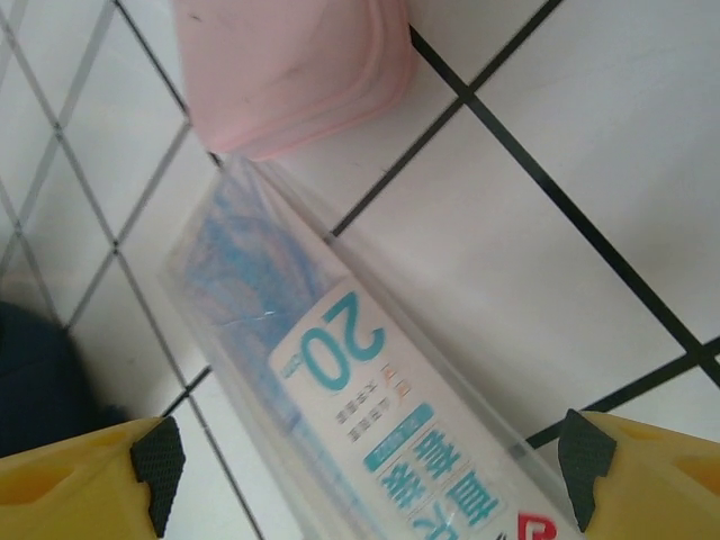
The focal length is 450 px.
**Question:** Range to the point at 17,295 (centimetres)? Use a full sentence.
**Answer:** The depth of the point at 17,295 is 35.3cm.

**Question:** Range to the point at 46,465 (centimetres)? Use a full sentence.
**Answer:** The depth of the point at 46,465 is 7.0cm.

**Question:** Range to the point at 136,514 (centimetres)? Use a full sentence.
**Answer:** The depth of the point at 136,514 is 7.7cm.

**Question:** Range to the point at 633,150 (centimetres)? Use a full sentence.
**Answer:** The depth of the point at 633,150 is 12.0cm.

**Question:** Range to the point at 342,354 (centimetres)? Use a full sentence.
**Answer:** The depth of the point at 342,354 is 15.7cm.

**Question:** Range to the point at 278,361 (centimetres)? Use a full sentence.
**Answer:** The depth of the point at 278,361 is 17.3cm.

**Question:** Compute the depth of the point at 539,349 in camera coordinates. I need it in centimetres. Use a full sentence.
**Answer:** Measured from the camera, the point at 539,349 is 13.7cm away.

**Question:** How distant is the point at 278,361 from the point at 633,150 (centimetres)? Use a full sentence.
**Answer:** The distance separating the point at 633,150 and the point at 278,361 is roughly 13.6cm.

